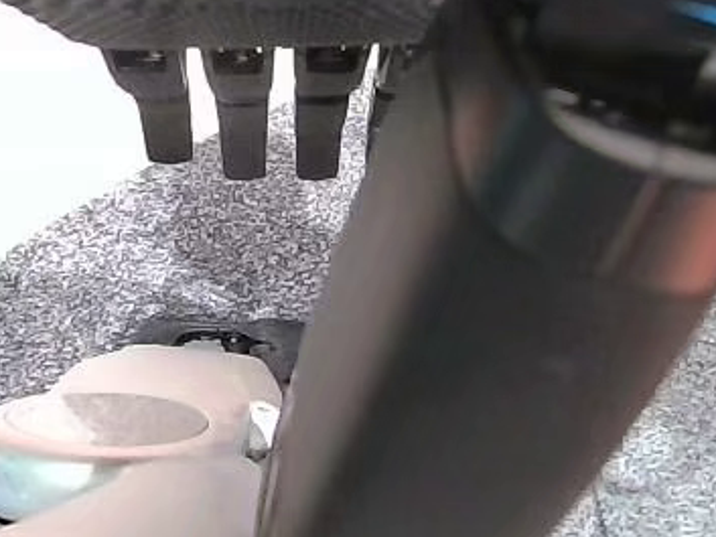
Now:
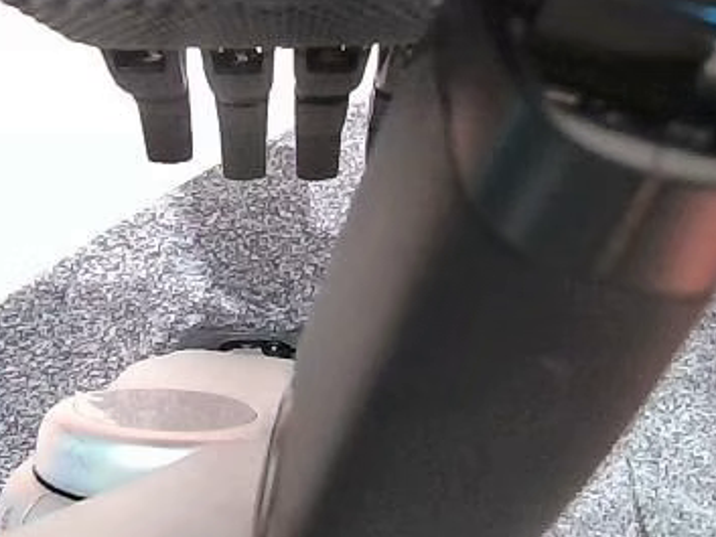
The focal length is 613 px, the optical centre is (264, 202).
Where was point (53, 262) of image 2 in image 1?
[7, 249]
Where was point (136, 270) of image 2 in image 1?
[94, 257]
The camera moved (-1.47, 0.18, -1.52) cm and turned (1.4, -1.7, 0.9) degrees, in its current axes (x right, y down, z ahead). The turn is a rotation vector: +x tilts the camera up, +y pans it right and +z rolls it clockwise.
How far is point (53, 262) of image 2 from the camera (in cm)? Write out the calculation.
Match in image 1: (7, 249)
Lens distortion: small
Corrected for the turn = (7, 249) rotated by (-1.4, 1.7, -0.9) degrees = (28, 267)
Shift in x = 28 − 53 = -25 px
Pixels from centre = 28 − 264 = -236 px
Depth = (focal length × move right − pixels from centre × move ahead) / shift = (613 × (-1.47) − (-236) × (-1.52)) / (-25) = (-901.11 − 358.72) / (-25) = -1259.83 / (-25) = 50.4 cm
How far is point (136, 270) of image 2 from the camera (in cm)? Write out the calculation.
Match in image 1: (94, 257)
Lens distortion: small
Corrected for the turn = (94, 257) rotated by (-1.4, 1.7, -0.9) degrees = (114, 274)
Shift in x = 114 − 136 = -22 px
Pixels from centre = 114 − 264 = -150 px
Depth = (focal length × move right − pixels from centre × move ahead) / shift = (613 × (-1.47) − (-150) × (-1.52)) / (-22) = (-901.11 − 228) / (-22) = -1129.11 / (-22) = 51.3 cm
